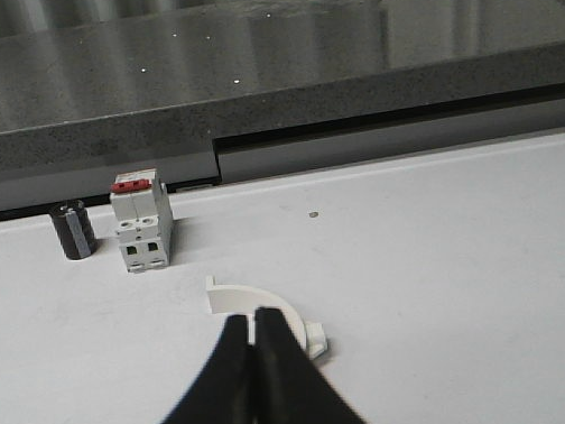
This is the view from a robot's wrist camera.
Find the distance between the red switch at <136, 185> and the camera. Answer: Roughly 449 millimeters.
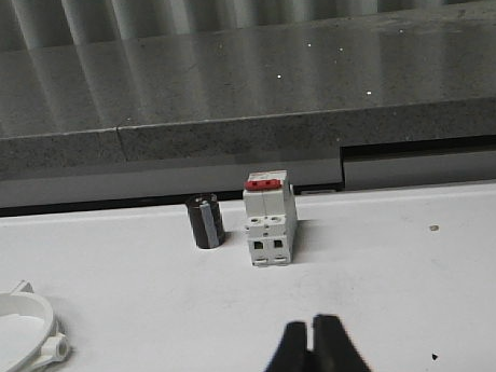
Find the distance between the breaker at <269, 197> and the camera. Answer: Roughly 453 millimeters.
